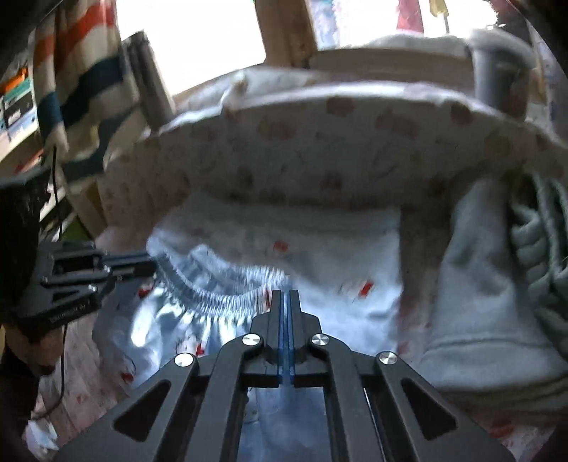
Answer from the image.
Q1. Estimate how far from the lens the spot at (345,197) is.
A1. 26.5 cm

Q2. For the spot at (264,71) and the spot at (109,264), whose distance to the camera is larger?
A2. the spot at (264,71)

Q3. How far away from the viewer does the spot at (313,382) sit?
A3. 6.6 cm

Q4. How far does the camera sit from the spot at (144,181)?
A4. 38.6 cm

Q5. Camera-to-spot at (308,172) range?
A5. 25.6 cm

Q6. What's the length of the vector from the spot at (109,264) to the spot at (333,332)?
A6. 19.9 cm

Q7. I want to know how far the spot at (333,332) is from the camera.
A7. 15.7 cm

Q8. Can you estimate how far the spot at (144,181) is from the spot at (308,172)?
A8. 35.5 cm

